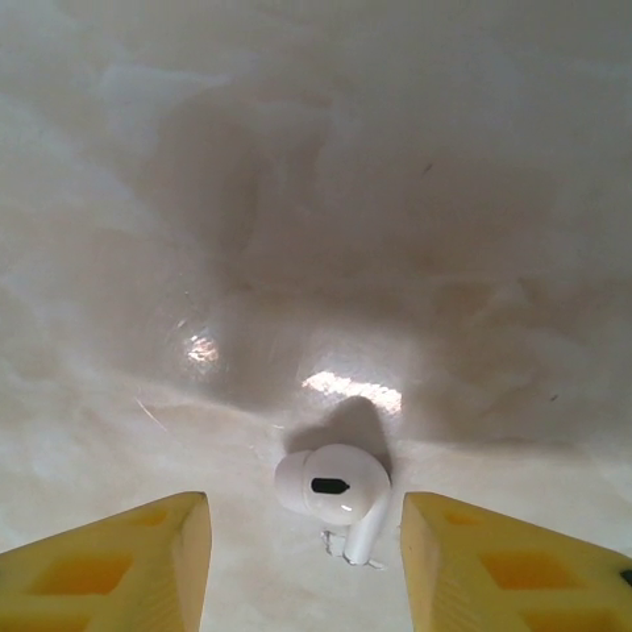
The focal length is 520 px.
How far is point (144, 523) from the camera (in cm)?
7.8
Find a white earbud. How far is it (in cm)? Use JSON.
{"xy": [336, 483], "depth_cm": 10.2}
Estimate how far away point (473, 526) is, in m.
0.075
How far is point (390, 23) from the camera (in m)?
0.075
